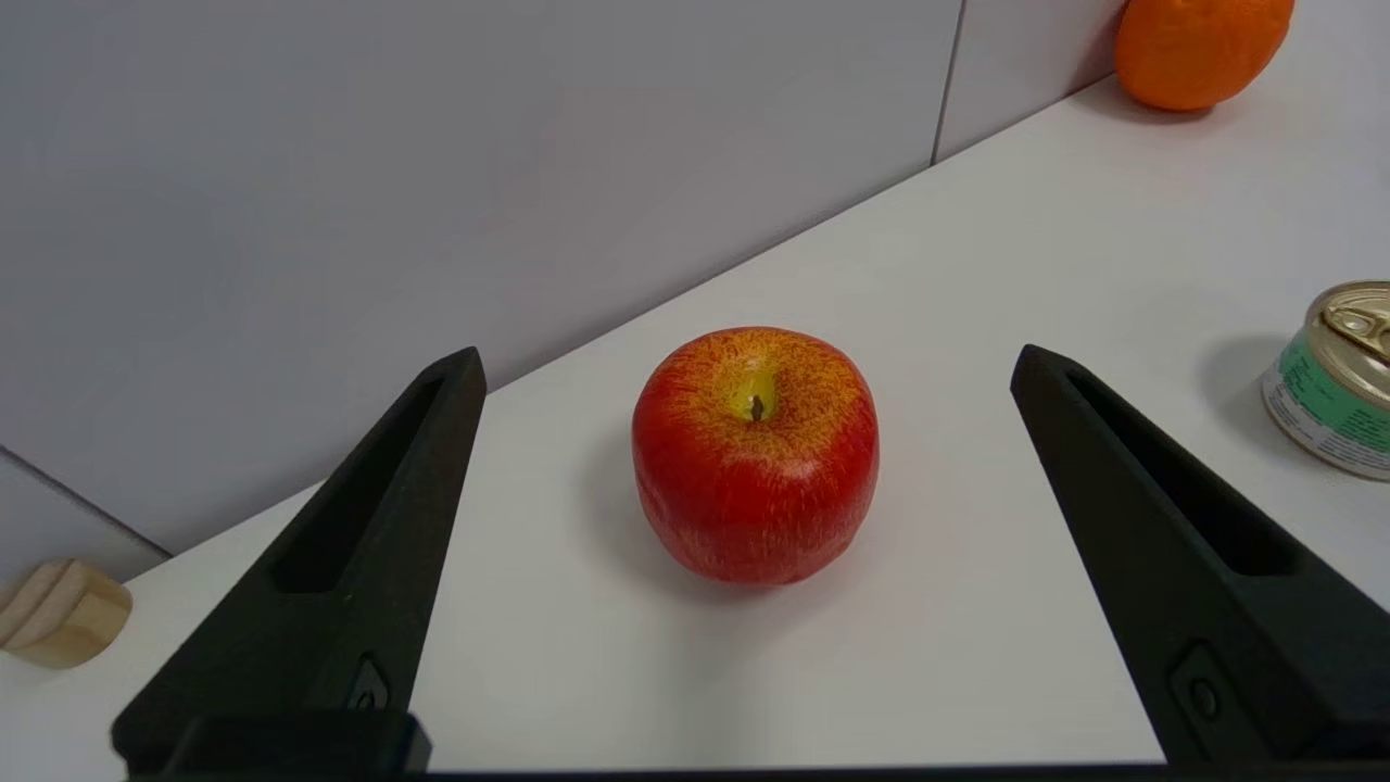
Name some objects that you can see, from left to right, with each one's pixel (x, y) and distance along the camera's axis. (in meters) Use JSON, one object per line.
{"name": "wooden block", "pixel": [66, 612], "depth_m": 0.238}
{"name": "red apple", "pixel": [755, 450], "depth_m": 0.195}
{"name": "orange fruit", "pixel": [1171, 54], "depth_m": 0.360}
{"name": "small tin can", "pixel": [1328, 389], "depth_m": 0.236}

